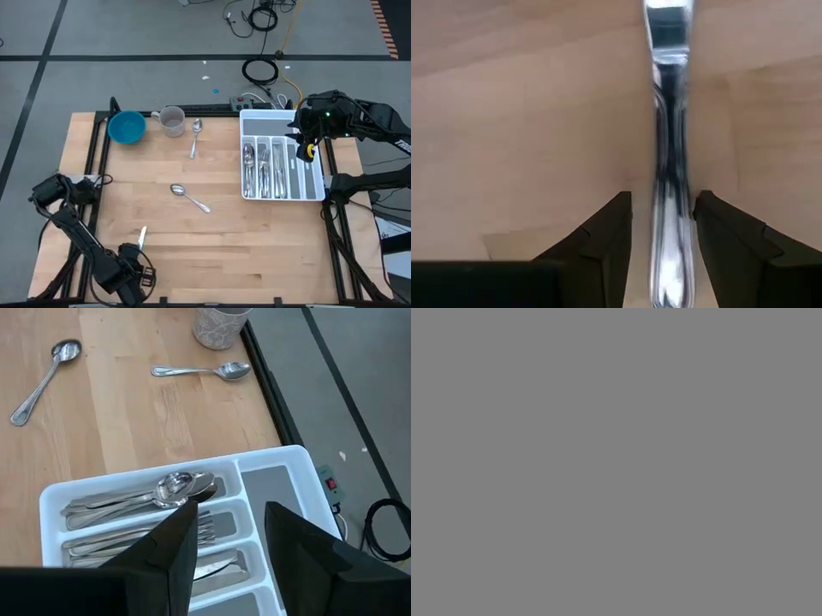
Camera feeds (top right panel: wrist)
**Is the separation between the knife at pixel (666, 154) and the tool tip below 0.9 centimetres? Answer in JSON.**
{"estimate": false}

